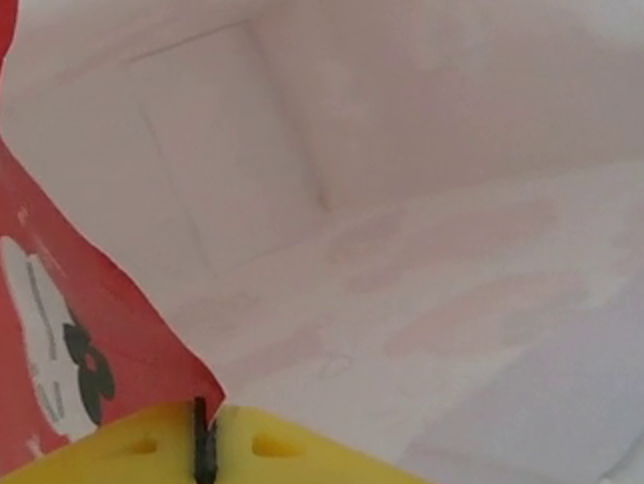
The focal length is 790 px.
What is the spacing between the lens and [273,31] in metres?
0.40

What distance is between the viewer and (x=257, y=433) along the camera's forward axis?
8.5 centimetres

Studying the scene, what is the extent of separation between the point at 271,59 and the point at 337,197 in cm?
8.0

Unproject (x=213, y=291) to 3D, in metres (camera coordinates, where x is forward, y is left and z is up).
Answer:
(0.367, 0.051, -0.023)

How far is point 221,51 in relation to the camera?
0.39 m

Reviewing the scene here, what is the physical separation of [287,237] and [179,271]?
0.201 ft

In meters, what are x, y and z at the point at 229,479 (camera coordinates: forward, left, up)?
(0.074, 0.009, -0.022)

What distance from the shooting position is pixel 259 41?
1.299 feet

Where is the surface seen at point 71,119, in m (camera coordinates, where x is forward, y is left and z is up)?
(0.346, 0.115, 0.056)

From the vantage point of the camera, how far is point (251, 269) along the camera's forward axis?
38.1 centimetres

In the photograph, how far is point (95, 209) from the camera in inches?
13.89

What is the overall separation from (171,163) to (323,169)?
8.4 centimetres

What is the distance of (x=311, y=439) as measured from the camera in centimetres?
8.3

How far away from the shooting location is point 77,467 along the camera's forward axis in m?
0.07

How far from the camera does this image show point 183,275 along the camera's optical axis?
14.78 inches

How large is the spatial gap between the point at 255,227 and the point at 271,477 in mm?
325
